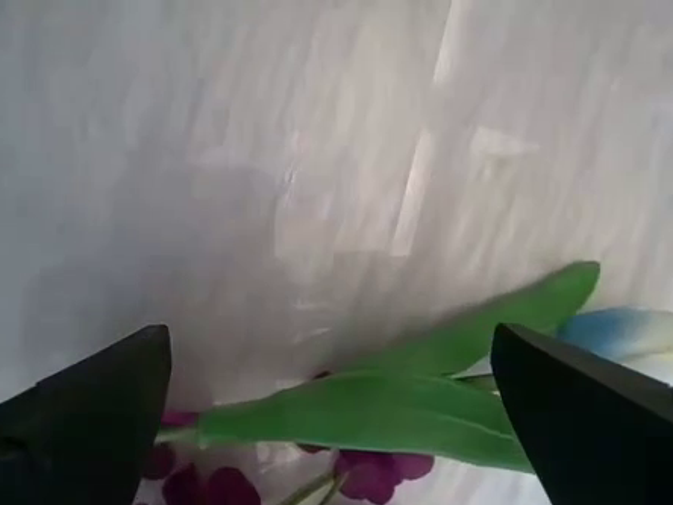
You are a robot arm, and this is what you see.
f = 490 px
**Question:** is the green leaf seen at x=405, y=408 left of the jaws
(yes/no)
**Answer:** no

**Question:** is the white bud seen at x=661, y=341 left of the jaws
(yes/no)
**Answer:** no

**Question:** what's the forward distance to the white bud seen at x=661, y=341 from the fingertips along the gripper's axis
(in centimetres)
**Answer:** The remaining forward travel before the fingers are even with the white bud seen at x=661, y=341 is 1.0 centimetres.

